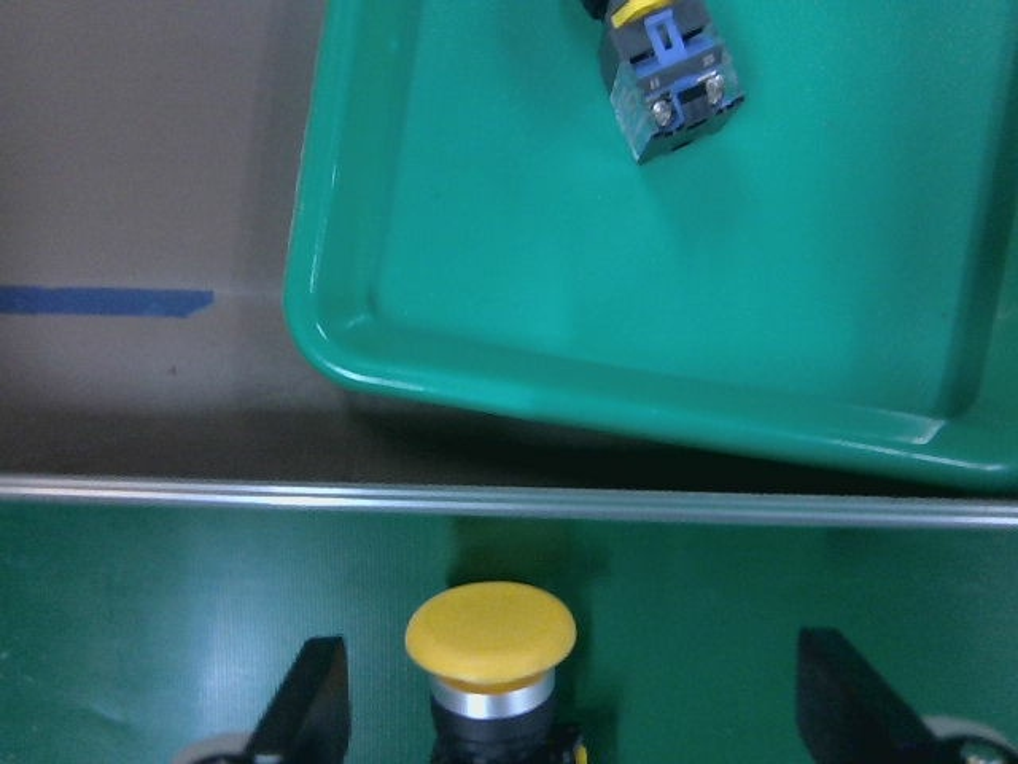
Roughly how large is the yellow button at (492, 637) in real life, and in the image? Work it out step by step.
Actual size: about 4.2 cm
Opposite edges: (406, 637), (575, 637)
Size in pixels = 575 - 406 = 169 px
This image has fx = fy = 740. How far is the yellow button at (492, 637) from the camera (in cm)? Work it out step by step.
Distance = focal length * actual size / size in pixels = 740 * 4.2 / 169 = 18.4 cm
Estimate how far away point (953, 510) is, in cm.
19.0
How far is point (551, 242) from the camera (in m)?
0.25
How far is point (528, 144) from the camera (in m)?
0.25
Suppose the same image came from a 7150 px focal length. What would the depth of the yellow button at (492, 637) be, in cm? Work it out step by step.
Distance = focal length * actual size / size in pixels = 7150 * 4.2 / 169 = 177.7 cm
